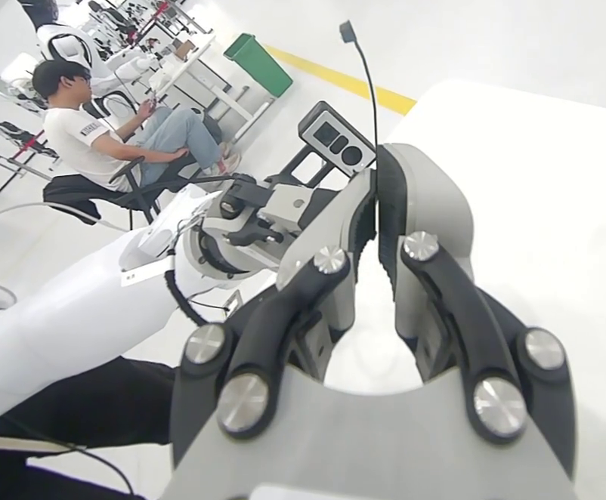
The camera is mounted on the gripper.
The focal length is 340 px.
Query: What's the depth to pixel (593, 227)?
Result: 290 mm.
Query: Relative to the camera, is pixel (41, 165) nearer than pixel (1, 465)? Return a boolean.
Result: False
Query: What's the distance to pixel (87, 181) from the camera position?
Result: 2265 mm.
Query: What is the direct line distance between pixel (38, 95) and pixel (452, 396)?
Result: 2412 mm.
